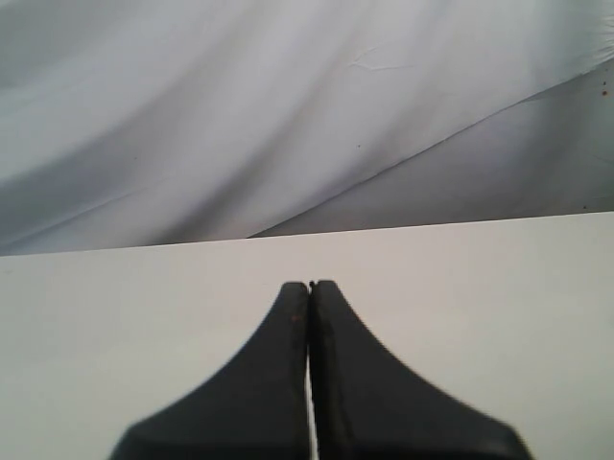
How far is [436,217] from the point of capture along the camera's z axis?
1.029m

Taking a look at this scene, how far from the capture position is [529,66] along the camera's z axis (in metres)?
0.924

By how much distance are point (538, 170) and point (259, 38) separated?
0.640 m

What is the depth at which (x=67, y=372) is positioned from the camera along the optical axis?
457 millimetres

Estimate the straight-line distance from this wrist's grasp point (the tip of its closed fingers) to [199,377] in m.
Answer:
0.356

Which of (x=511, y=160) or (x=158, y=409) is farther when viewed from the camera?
(x=511, y=160)

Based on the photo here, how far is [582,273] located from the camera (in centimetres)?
57.2

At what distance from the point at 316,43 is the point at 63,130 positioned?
18.34 inches

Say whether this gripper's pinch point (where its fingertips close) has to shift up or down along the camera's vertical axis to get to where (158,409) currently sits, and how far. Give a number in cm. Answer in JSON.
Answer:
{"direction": "down", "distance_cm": 13.9}

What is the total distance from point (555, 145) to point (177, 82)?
76.8cm

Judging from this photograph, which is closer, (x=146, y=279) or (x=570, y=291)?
(x=570, y=291)

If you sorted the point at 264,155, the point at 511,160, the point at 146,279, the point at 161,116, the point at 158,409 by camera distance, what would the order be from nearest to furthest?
the point at 158,409 < the point at 146,279 < the point at 161,116 < the point at 264,155 < the point at 511,160

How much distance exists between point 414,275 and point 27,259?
556mm

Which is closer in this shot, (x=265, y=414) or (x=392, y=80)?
(x=265, y=414)

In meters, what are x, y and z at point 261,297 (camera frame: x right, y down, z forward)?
(-0.052, 0.105, 0.559)

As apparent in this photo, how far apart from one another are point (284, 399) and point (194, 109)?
0.833 meters

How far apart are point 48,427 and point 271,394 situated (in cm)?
41.5

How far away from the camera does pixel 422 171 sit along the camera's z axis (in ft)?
3.221

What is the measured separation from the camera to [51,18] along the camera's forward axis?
760 millimetres

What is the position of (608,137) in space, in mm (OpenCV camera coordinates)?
(632, -149, 994)

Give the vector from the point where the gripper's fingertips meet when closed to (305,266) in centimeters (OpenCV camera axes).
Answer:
(-0.1, 4.5, 50.3)

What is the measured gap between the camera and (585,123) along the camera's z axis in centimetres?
97.8

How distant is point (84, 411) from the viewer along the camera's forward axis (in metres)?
0.407

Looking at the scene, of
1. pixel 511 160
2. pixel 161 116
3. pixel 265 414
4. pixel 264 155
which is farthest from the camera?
pixel 511 160

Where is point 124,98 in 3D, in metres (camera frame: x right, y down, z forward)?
(-0.312, -0.191, 0.818)

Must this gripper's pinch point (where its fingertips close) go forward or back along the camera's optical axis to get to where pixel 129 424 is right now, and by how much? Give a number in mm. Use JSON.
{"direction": "forward", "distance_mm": 272}

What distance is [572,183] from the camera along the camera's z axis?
102.8cm
